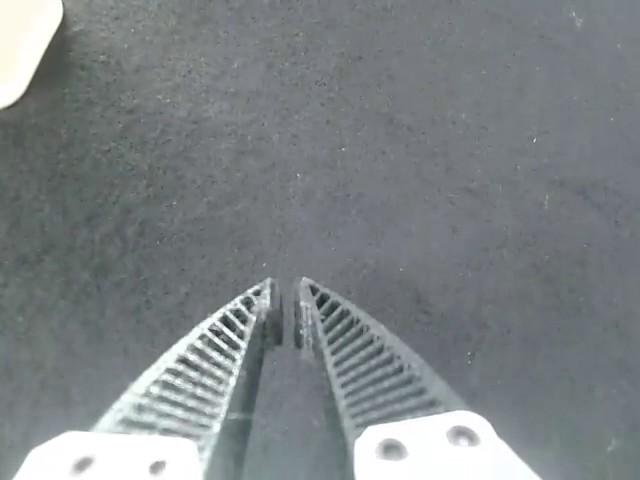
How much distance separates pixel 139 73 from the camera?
20.3 centimetres

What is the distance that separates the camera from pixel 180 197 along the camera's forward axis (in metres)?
0.186

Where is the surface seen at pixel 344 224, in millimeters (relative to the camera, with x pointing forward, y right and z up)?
(192, 13, 4)

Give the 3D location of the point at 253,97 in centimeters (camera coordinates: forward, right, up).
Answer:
(20.7, -2.8, 6.2)

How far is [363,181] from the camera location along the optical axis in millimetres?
200

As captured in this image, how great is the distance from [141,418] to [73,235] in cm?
11.2

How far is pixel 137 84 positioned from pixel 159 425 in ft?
0.530

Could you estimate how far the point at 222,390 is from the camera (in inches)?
3.67

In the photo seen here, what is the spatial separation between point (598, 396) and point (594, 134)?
0.413 feet

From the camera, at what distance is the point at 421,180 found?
0.671 feet

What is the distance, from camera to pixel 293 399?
0.166m

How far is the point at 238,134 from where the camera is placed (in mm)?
200

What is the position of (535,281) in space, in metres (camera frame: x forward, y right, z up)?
(0.195, 0.095, -0.021)

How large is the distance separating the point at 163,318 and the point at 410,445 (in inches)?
4.65

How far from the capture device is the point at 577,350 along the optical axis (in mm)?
187

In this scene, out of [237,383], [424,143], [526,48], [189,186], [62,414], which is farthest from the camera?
[526,48]

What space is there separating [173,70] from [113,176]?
2.26 inches

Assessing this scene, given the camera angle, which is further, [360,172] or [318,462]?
[360,172]

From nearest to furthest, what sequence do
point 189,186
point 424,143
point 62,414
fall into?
point 62,414 < point 189,186 < point 424,143

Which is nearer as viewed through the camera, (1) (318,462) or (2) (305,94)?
(1) (318,462)

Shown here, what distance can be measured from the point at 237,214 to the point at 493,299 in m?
0.112

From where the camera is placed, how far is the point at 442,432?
0.078m

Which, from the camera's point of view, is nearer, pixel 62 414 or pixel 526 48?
pixel 62 414
